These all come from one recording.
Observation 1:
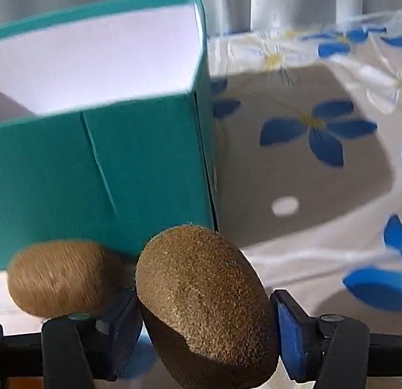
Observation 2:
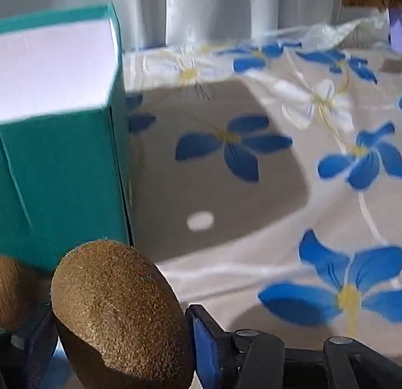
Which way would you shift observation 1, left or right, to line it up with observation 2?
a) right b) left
b)

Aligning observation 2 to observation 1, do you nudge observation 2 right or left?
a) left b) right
b)

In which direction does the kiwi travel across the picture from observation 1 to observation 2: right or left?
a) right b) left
b)

